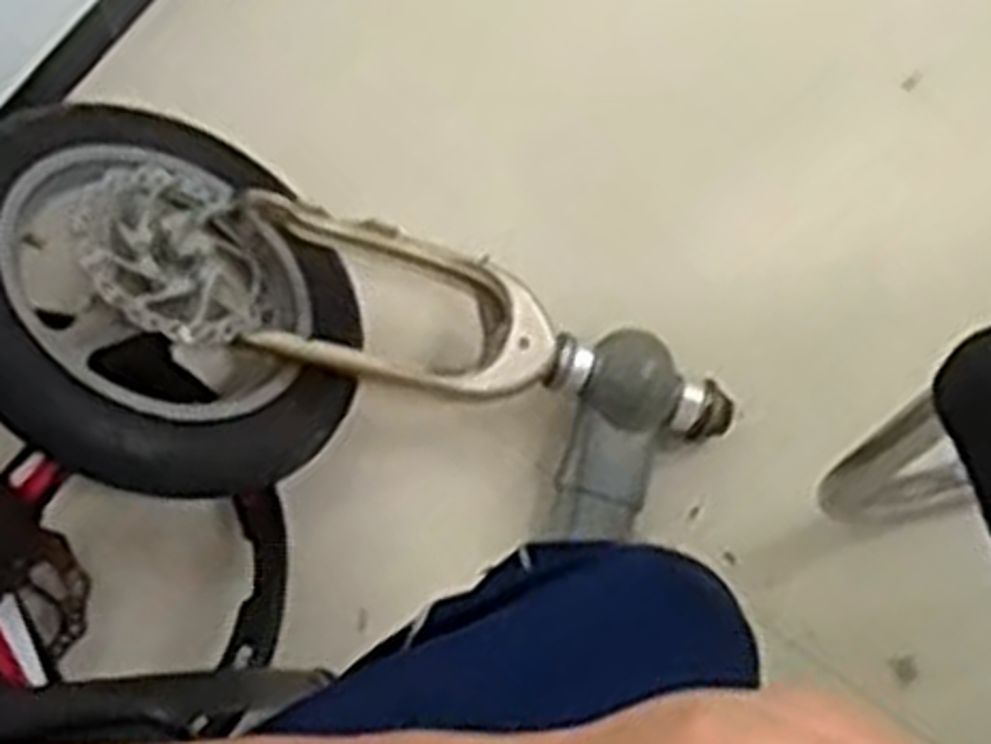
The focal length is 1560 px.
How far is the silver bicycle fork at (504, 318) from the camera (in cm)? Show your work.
Opposite edges: (245, 195), (732, 422)
Actual span: about 36.6 cm
Apparent span = sqrt((732 - 245)^2 + (422 - 195)^2) = 537 px
Depth = focal length * actual span / apparent span = 1560 * 36.6 / 537 = 106.3 cm
